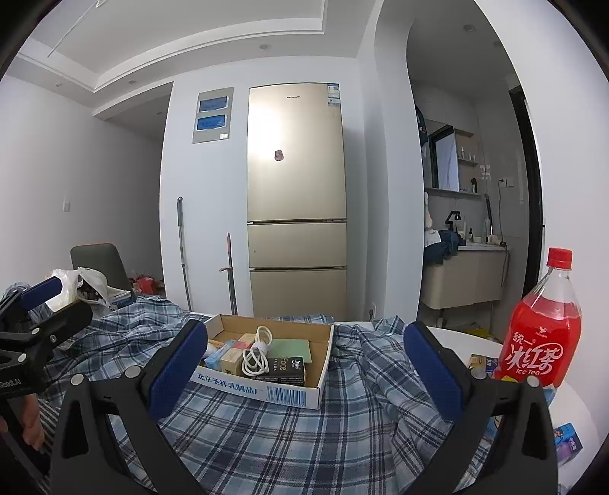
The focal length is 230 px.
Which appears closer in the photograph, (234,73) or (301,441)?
(301,441)

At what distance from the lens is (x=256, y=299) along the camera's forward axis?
127.4 cm

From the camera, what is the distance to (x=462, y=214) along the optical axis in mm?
1674

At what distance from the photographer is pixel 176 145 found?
1.632 meters

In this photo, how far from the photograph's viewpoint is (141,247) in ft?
9.401

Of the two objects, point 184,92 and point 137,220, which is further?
point 137,220

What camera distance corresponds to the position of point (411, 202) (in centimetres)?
126.1

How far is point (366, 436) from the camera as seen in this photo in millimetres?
196

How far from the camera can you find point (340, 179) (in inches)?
46.29

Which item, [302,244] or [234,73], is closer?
[302,244]

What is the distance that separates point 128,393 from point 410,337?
0.120 meters

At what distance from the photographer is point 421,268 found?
1.315 meters

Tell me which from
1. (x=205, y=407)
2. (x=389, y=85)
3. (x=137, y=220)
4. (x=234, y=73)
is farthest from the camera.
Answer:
(x=137, y=220)

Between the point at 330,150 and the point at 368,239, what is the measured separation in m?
0.793

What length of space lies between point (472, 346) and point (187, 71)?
2.675 meters

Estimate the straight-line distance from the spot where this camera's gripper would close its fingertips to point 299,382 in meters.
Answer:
0.190

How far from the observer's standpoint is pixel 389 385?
24.7 cm

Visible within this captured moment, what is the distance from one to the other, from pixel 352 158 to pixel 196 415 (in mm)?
1790

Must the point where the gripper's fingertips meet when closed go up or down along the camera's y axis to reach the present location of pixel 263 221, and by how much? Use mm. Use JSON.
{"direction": "up", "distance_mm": 211}

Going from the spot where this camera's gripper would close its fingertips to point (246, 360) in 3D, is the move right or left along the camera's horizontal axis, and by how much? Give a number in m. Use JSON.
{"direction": "left", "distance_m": 0.076}

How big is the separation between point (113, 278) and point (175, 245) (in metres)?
0.875

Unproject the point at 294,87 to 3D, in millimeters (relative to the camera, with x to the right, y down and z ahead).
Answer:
(-56, -960, 1099)

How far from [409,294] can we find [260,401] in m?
1.295

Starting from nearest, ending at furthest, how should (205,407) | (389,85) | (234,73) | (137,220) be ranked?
(205,407)
(389,85)
(234,73)
(137,220)

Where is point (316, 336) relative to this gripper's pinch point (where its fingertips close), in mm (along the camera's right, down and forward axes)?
(23, 121, 298)

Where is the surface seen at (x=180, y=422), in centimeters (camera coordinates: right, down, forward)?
(-15.1, 20.7, 20.3)

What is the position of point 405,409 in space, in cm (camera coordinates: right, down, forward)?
(11.0, 16.7, 19.3)
